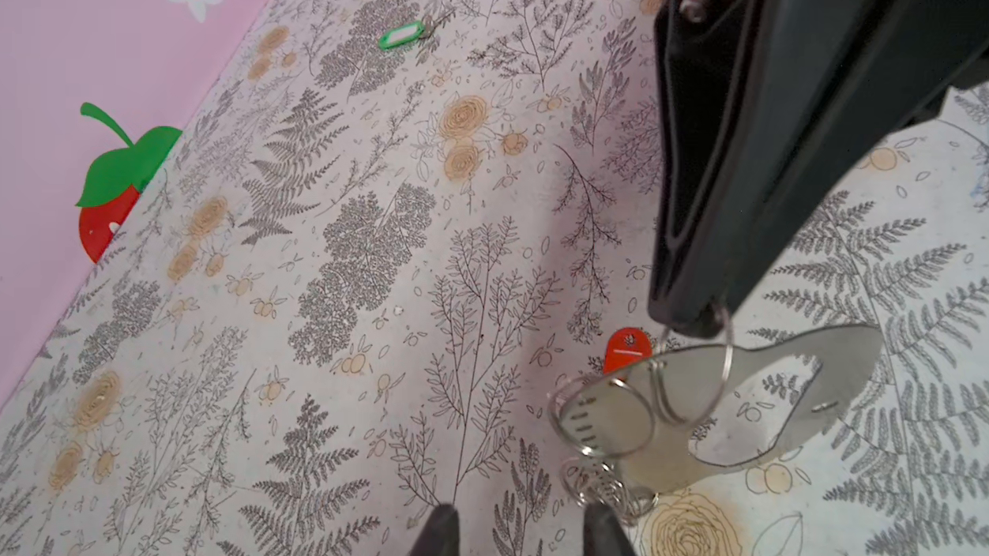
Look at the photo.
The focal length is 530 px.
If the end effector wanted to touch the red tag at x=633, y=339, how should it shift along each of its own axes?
5.7 cm to the right, then 7.8 cm down, then 15.0 cm forward

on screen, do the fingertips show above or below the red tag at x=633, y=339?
below

